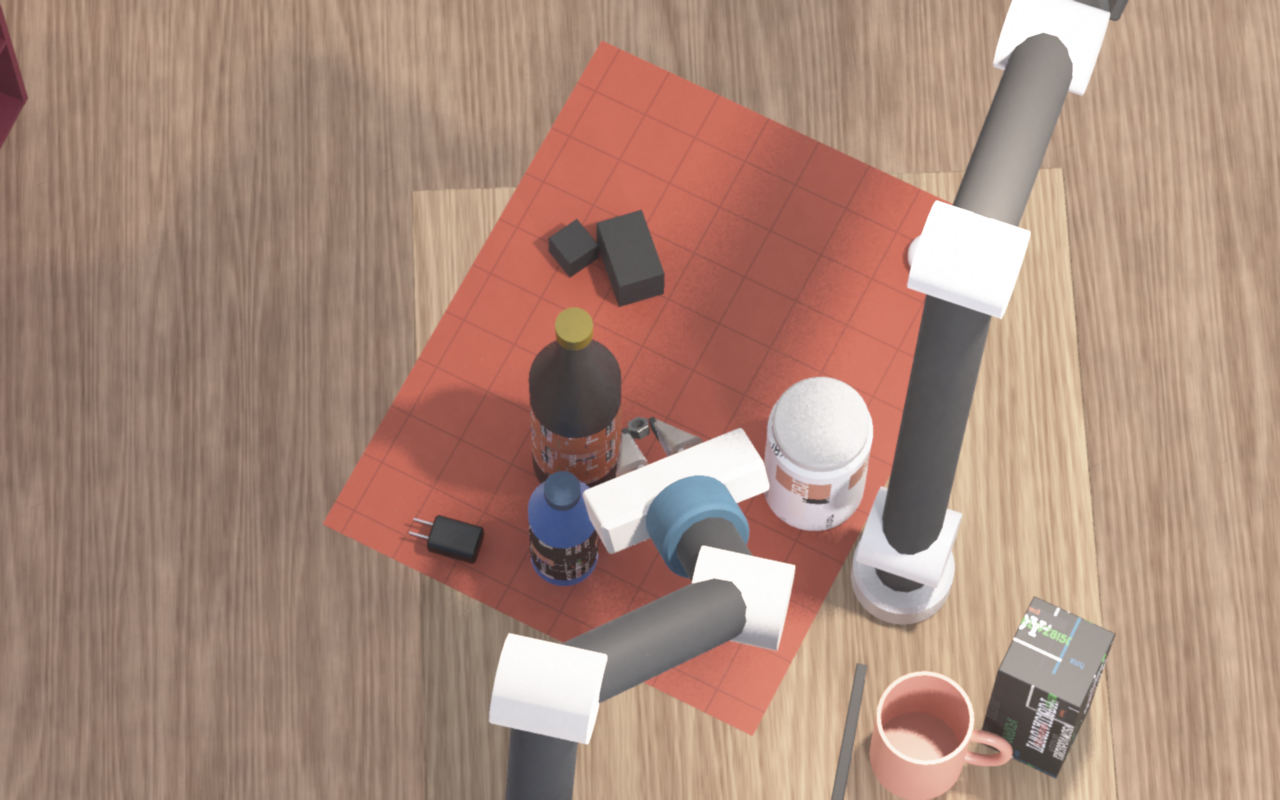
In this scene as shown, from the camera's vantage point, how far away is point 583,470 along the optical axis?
11.692 ft

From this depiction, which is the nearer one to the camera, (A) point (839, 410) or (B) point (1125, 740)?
(A) point (839, 410)

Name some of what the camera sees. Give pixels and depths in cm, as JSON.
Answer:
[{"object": "jar", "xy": [817, 453], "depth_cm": 348.9}, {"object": "mug", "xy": [927, 737], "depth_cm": 355.3}]

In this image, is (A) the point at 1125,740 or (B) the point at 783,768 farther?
(A) the point at 1125,740

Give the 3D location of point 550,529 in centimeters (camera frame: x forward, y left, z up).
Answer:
(349.4, 7.3, -10.6)

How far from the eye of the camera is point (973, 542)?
142.58 inches

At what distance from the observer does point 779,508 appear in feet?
11.819

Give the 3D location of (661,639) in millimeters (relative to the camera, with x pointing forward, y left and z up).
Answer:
(3085, -16, -174)

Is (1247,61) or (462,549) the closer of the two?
(462,549)

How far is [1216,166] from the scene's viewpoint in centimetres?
470.0

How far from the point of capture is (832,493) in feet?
11.606

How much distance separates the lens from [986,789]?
3.541m

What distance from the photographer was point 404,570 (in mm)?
4520

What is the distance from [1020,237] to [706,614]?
14.36 inches

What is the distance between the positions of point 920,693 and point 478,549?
397 millimetres

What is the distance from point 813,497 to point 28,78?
1.511 m

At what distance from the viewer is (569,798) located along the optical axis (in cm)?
313.0

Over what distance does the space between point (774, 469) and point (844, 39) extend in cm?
130.6
